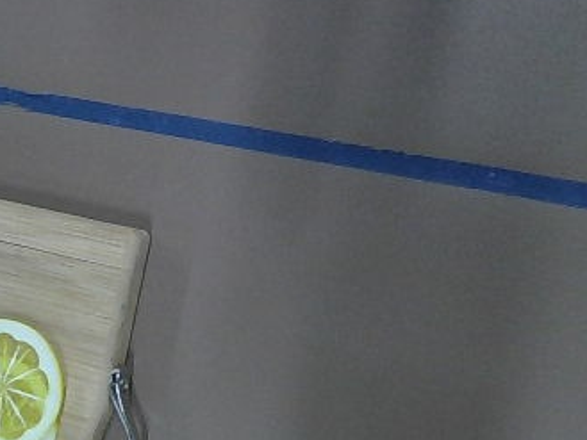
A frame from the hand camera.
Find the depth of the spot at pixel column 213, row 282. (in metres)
0.363 m or so.

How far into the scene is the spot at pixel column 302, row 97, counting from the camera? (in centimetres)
35.9 cm, roughly.

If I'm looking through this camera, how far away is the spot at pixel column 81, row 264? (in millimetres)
The depth is 357 mm.

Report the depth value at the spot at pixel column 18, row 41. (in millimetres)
388 mm, roughly.

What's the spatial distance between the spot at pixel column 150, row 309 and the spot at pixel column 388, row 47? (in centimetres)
My estimate is 15.3 cm.

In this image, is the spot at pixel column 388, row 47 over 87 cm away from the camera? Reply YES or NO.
NO

